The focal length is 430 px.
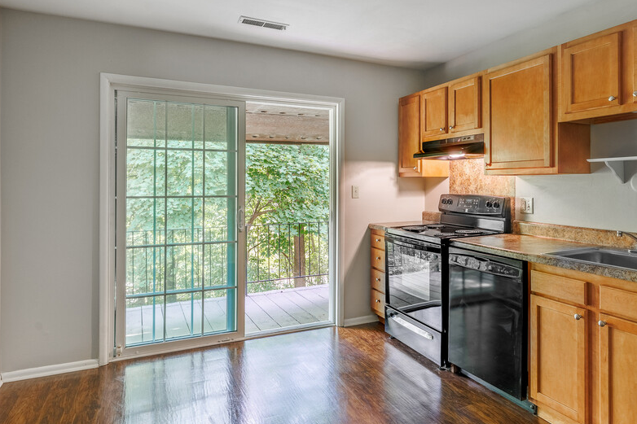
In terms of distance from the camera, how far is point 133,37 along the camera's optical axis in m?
3.18

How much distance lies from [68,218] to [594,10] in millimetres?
3713

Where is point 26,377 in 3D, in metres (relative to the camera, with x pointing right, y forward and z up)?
(-1.91, 3.11, -1.08)

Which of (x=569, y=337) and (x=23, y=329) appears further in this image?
(x=23, y=329)

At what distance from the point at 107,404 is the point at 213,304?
1.05 metres

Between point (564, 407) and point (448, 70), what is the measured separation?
288cm

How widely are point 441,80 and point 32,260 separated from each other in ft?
11.6

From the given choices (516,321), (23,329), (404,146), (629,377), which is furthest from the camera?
(404,146)

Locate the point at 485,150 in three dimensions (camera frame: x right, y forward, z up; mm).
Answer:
(1224, 3014, 445)

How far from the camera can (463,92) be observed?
3.21m

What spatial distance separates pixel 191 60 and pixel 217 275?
1.70 metres

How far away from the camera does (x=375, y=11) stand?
2742 millimetres

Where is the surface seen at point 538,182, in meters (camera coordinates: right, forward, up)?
(1.60, 2.99, 0.21)

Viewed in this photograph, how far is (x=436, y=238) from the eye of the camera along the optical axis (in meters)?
2.95

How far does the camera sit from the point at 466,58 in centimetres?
361

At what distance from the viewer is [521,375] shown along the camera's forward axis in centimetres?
235

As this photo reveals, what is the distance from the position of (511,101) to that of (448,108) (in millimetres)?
677

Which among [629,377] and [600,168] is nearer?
[629,377]

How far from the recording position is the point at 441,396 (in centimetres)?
263

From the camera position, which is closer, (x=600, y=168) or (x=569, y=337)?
(x=569, y=337)

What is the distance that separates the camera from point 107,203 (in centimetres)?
319

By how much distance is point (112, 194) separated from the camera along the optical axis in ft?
10.6

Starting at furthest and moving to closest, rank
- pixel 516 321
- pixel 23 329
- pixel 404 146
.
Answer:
pixel 404 146, pixel 23 329, pixel 516 321
